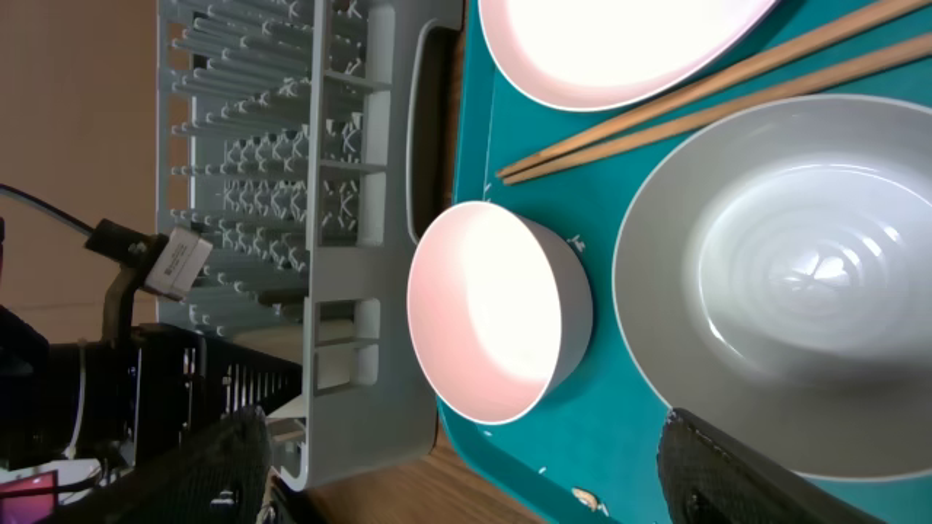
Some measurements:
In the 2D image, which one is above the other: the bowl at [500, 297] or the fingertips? the bowl at [500, 297]
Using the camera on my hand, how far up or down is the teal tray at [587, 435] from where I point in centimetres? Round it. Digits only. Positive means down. 13
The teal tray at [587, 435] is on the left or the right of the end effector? right
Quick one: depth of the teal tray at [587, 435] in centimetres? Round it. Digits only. 26
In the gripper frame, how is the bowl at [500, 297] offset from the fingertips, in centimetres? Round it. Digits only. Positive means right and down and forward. (2, 8, 19)
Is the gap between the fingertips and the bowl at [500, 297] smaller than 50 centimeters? yes
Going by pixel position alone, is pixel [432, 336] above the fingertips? yes
